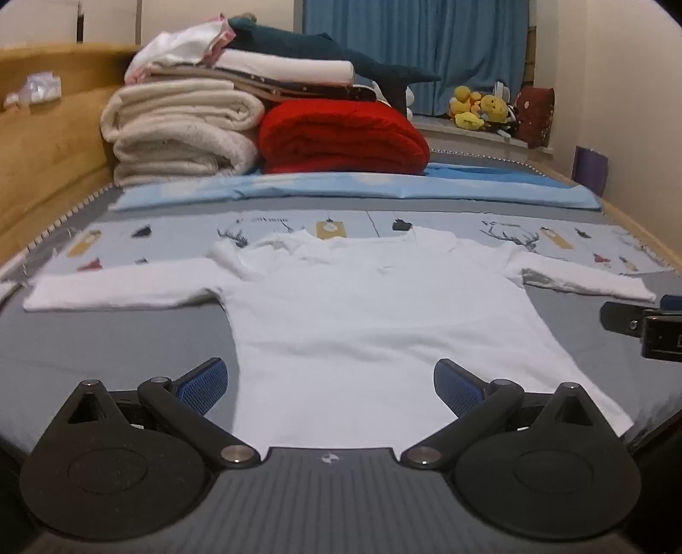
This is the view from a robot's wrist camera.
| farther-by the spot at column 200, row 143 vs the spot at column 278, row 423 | 58.5cm |
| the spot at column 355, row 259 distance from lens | 56.0cm |
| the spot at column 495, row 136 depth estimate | 141.2cm |
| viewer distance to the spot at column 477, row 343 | 38.5cm |
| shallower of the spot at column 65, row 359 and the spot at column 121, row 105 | the spot at column 65, row 359 |
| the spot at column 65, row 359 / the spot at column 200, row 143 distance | 78.4cm |
